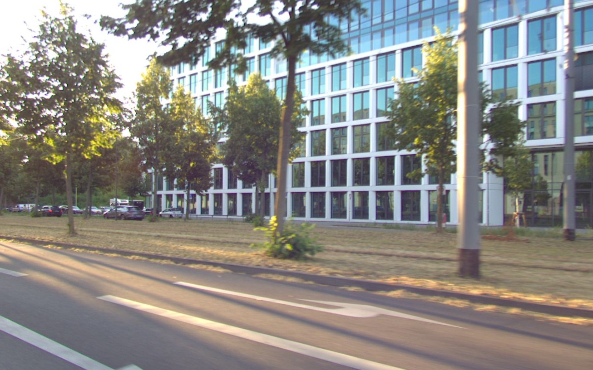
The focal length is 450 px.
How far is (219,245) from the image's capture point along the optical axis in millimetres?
14879

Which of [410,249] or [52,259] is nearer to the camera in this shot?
[52,259]

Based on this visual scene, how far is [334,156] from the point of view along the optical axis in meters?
50.1

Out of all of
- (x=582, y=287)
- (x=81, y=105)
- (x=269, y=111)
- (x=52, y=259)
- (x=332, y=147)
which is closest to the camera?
(x=582, y=287)

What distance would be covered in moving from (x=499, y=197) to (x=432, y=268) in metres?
35.8

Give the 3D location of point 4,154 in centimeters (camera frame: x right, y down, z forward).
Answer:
(-3307, -343, 4863)

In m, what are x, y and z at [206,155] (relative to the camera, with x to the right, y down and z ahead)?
(-9.20, -2.94, 45.79)

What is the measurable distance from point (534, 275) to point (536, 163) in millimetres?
21182

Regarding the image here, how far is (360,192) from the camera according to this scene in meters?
48.1

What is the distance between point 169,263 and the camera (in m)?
10.1

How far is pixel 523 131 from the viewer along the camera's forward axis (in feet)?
58.5

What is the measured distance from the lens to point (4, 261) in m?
10.7

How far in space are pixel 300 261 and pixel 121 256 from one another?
16.7 feet

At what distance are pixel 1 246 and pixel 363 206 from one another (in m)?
37.4

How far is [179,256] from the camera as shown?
34.4ft

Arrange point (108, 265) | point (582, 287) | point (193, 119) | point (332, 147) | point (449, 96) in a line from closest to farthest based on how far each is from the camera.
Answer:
point (582, 287)
point (108, 265)
point (449, 96)
point (193, 119)
point (332, 147)

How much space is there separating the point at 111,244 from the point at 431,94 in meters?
13.1

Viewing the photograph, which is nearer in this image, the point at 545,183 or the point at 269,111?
the point at 269,111

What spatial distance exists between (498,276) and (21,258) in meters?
11.0

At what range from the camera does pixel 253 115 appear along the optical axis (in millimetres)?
25228

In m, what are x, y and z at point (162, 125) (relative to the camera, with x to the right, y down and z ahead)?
(-9.26, -4.00, 30.55)

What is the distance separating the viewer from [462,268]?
9.17m

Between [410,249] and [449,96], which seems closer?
[410,249]
